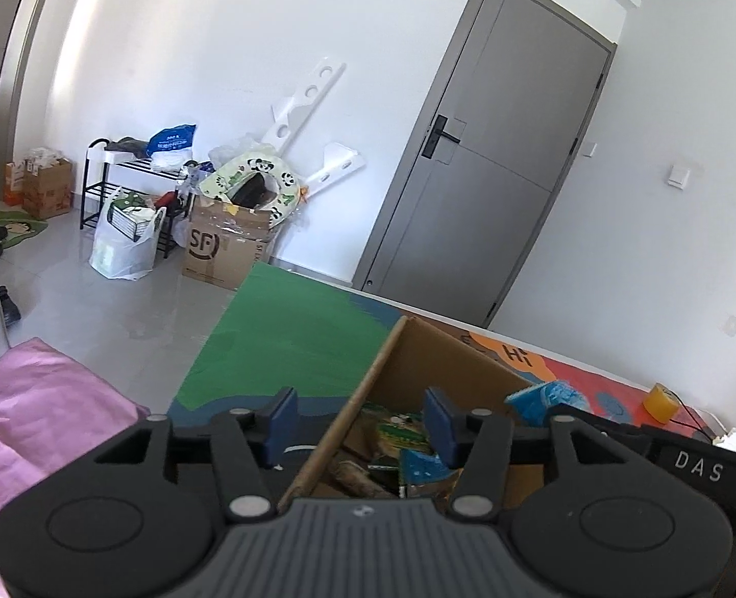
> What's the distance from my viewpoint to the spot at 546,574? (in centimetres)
~4.0 cm
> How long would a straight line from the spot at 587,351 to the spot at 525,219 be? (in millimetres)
~871 mm
